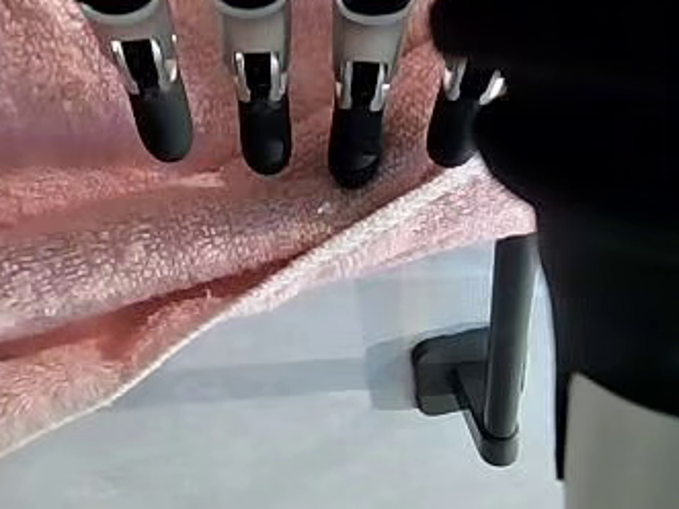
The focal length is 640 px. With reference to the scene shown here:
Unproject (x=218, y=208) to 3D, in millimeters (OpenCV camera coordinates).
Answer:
(-34, -13, 179)

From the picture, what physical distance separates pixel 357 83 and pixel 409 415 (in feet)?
0.892

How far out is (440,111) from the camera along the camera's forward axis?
15.5 cm

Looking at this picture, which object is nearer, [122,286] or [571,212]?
[571,212]

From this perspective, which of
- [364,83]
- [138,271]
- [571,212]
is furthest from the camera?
[138,271]

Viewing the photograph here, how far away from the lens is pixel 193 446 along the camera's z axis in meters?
0.372

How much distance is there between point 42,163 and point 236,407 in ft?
0.667

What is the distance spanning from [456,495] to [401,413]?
11.3 centimetres

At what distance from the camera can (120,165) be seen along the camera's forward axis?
7.45 inches

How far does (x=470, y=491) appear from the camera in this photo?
448 millimetres

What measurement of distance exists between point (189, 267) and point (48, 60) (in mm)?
65

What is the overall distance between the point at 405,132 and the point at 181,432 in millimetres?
259

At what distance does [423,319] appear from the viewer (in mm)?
334

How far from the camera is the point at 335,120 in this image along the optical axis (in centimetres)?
16.4

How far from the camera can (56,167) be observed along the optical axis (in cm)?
18.9

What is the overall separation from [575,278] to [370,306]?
255mm

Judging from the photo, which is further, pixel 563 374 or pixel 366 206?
pixel 366 206

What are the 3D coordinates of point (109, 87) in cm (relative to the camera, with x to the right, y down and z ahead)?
(-6.3, -4.6, 18.1)

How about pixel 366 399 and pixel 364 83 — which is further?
pixel 366 399

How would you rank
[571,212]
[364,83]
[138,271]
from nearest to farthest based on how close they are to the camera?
[571,212]
[364,83]
[138,271]

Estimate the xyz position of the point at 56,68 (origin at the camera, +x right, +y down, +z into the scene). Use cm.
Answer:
(-7.5, -4.9, 17.5)

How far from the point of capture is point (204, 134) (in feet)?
0.614

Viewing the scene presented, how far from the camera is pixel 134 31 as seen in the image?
13.8 cm
